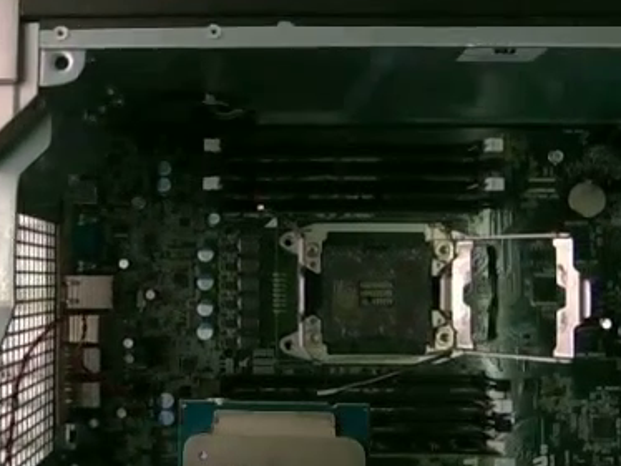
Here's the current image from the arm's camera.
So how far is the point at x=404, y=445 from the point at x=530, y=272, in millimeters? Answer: Close to 115 millimeters.
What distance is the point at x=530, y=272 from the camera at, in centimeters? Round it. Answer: Roughly 37 centimeters from the viewpoint.
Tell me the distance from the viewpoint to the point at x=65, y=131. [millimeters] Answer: About 242 millimeters from the camera.
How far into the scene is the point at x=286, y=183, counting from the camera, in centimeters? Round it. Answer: Around 36 centimeters.
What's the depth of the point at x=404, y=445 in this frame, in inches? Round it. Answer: The depth is 14 inches.
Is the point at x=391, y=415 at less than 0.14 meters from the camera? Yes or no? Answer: no
